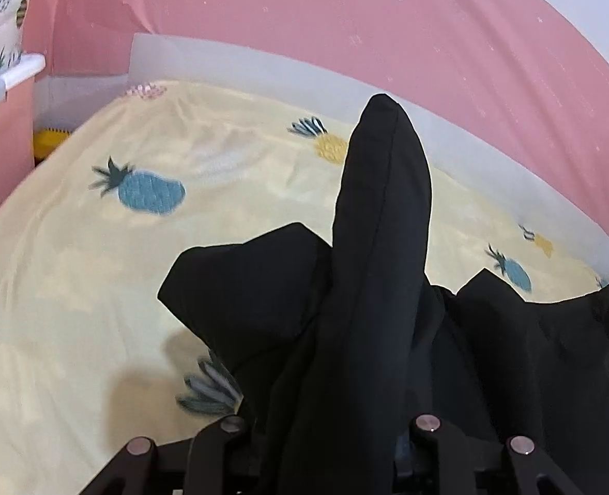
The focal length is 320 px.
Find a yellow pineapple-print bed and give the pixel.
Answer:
(49,316)

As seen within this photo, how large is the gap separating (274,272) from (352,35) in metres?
0.695

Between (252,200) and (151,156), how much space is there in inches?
7.71

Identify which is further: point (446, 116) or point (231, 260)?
point (446, 116)

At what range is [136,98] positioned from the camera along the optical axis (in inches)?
23.51

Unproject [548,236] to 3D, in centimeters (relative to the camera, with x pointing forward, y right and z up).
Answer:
(84.8, 81.5, 6.0)

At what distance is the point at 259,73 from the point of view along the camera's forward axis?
2.223 ft

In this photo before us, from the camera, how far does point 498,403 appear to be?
4.86 inches

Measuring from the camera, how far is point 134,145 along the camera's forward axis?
1.599 ft

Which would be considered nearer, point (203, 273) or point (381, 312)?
point (381, 312)

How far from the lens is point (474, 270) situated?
0.593 meters

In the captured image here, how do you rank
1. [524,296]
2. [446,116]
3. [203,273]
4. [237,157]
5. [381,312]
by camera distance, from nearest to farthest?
1. [381,312]
2. [203,273]
3. [237,157]
4. [524,296]
5. [446,116]

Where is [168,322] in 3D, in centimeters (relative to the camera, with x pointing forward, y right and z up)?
(31.0, -14.4, -7.6)

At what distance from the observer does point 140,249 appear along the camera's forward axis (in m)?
0.360

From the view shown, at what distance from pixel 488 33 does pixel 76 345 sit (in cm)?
92.7

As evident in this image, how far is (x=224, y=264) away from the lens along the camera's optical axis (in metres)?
0.125

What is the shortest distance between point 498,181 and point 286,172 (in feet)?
2.010

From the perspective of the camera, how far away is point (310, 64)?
0.657 m

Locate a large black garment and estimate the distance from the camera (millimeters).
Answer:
[514,353], 133 millimeters
